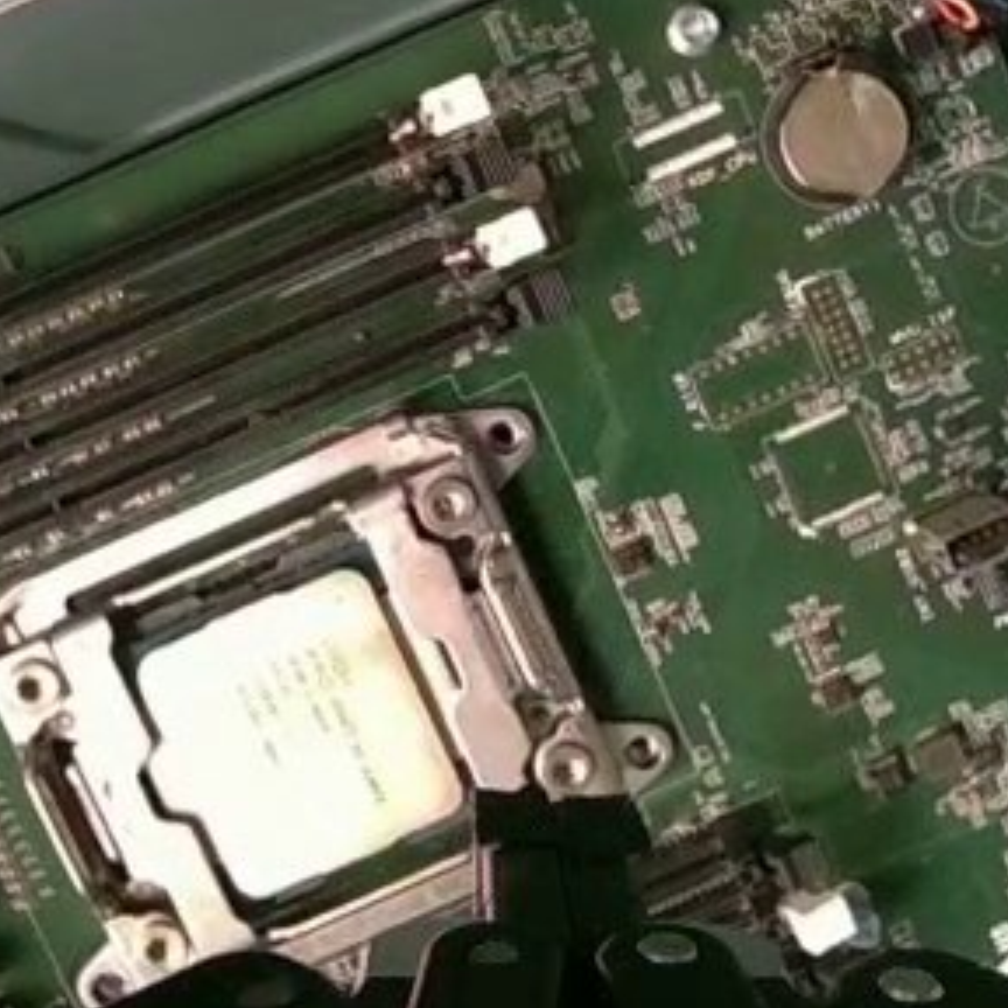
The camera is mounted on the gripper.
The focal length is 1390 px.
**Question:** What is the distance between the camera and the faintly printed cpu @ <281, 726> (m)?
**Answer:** Around 0.211 metres.

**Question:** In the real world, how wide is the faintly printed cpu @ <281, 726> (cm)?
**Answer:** Roughly 4.3 centimetres.

